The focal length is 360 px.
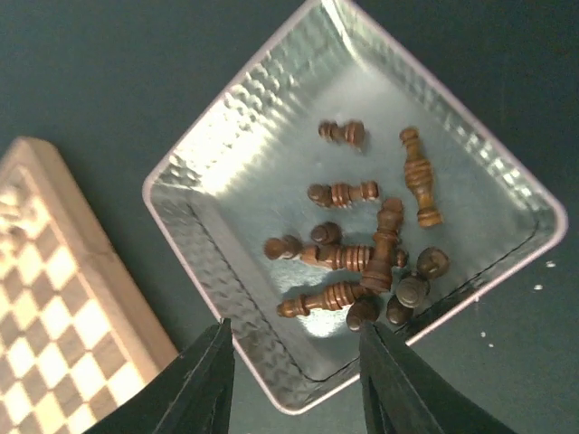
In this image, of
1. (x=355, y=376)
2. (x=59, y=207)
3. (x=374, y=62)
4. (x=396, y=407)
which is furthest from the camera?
(x=59, y=207)

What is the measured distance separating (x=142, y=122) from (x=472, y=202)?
10.22 inches

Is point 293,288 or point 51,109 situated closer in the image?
point 293,288

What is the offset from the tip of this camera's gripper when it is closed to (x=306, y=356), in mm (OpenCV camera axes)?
(11, 59, 141)

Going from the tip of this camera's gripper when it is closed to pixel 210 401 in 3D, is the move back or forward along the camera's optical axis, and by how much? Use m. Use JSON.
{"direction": "back", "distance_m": 0.021}

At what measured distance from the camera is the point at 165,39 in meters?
0.293

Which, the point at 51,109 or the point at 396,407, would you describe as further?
the point at 51,109

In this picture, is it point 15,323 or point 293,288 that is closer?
point 293,288

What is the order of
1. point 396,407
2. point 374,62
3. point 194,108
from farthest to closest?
1. point 194,108
2. point 374,62
3. point 396,407

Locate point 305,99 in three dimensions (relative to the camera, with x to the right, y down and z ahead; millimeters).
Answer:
(13, -81, 242)

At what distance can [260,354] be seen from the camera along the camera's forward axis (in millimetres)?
215

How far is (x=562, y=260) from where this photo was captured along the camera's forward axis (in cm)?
18.5

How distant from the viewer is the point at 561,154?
18.7 cm

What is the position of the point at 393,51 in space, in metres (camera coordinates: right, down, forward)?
(0.055, -0.085, 0.179)

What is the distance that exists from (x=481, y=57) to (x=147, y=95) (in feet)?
0.819

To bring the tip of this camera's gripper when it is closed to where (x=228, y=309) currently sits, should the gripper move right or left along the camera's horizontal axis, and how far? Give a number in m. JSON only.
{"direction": "left", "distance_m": 0.039}

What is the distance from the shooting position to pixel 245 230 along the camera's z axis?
25.7 centimetres

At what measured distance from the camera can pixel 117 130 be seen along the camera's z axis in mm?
311

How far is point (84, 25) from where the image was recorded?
1.090 ft

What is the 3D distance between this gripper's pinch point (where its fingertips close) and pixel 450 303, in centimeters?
11.6

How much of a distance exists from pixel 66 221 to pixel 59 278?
0.049m

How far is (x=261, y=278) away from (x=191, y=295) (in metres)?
0.065

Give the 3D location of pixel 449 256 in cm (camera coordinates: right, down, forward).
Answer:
(9.5, 2.2, 20.5)

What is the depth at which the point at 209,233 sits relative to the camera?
0.268m

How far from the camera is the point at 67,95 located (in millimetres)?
338

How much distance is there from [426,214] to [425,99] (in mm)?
68

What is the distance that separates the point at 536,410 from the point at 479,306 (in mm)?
60
